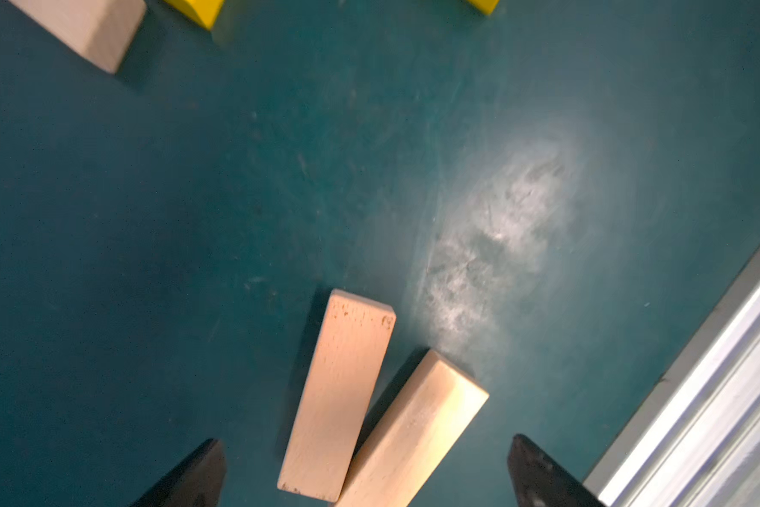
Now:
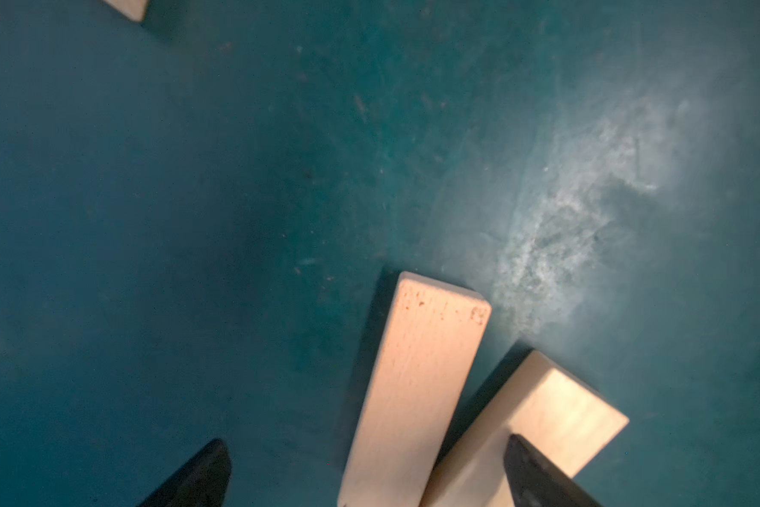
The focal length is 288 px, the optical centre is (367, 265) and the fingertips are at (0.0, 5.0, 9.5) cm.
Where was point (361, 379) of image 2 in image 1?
[298, 377]
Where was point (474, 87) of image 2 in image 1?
[384, 159]
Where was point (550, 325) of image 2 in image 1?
[441, 330]
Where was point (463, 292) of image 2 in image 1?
[377, 305]
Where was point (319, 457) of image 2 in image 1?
[260, 447]
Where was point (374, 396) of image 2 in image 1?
[310, 388]
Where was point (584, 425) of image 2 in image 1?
[461, 402]
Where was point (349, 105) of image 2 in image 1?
[293, 161]
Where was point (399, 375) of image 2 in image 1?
[329, 370]
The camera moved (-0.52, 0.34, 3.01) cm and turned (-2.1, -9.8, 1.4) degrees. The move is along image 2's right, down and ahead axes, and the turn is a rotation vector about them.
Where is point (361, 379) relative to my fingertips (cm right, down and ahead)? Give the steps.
Same point in image 1: (298, 377)
Lens distortion: small, but non-square pixels can throw off triangulation
Depth ≈ 11.3 cm
Right of the camera ≈ -0.2 cm
Down from the camera ≈ 4.2 cm
From the fingertips = (right, down, depth) − fingertips = (-0.2, 4.2, 11.3) − (0.0, 5.0, 9.5) = (-0.2, -0.8, 1.8) cm
Would the fingertips close on that exact spot? no
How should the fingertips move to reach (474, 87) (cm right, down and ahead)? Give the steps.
Same point in image 1: (384, 159)
Lens distortion: small
Without the rotation = (384, 159) rotated by (2.1, 9.8, -1.4) degrees = (432, 143)
Shift in y = 143 − 87 = 56 px
Pixels from centre = 143 − 265 = -122 px
Depth = (focal length × move down − pixels from centre × move ahead) / shift = (288 × 0.34 − (-122) × 3.01) / 56 = (97.92 − (-367.22)) / 56 = 465.14 / 56 = 8.3 cm
Right of the camera ≈ 3.1 cm
Down from the camera ≈ -4.8 cm
From the fingertips = (right, down, depth) − fingertips = (3.1, -4.8, 8.3) − (0.0, 5.0, 9.5) = (3.1, -9.8, -1.2) cm
Would the fingertips close on that exact spot? no
